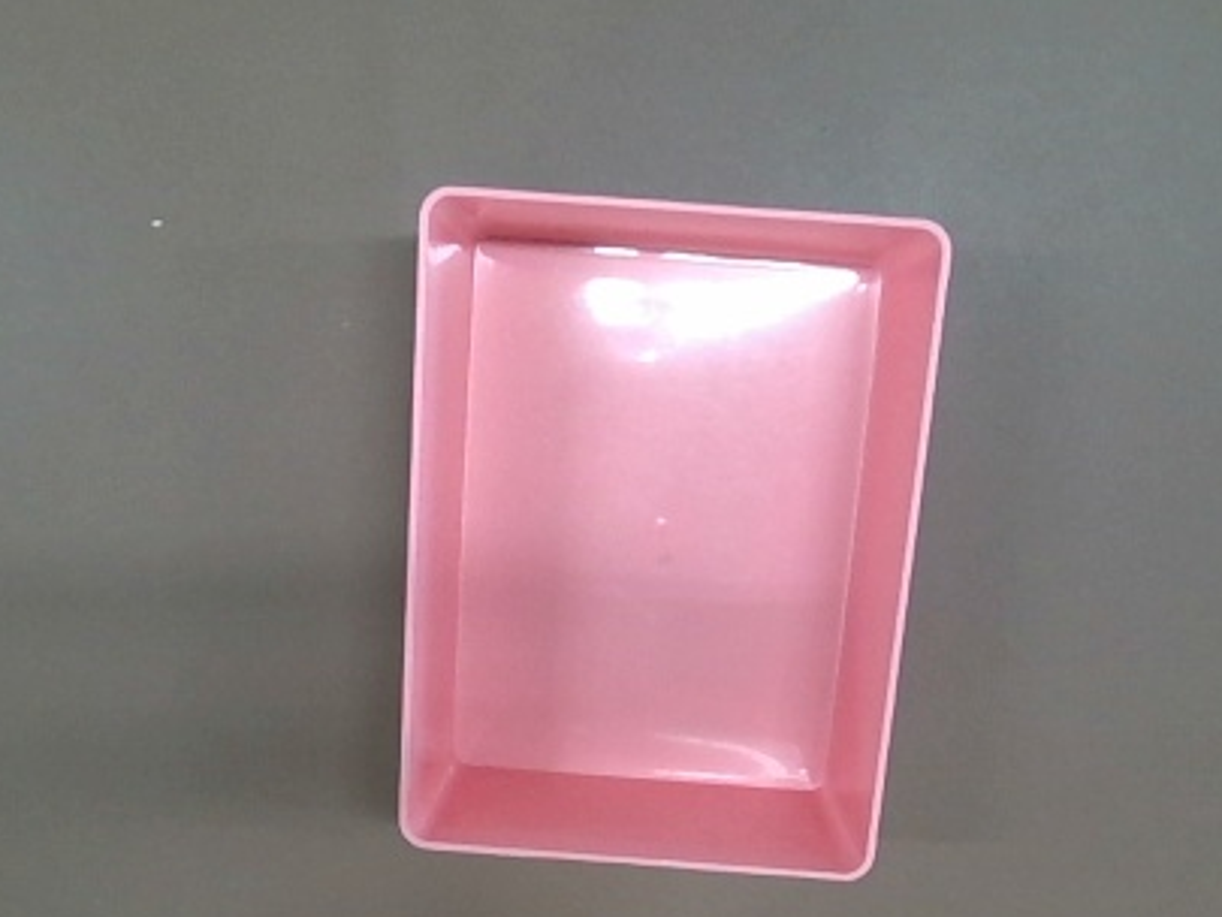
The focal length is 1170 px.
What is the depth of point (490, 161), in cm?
61.3
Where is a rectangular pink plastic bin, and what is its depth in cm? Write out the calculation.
Location: (671, 423)
Endpoints: (641, 861), (687, 205)
Span in pixels = sqrt((687 - 641)^2 + (861 - 205)^2) = 658 px
Real span ≈ 32.8 cm
Distance = focal length * real span / span in pixels = 1170 * 32.8 / 658 = 58.3 cm
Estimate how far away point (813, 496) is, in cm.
65.0
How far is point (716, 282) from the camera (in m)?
0.625
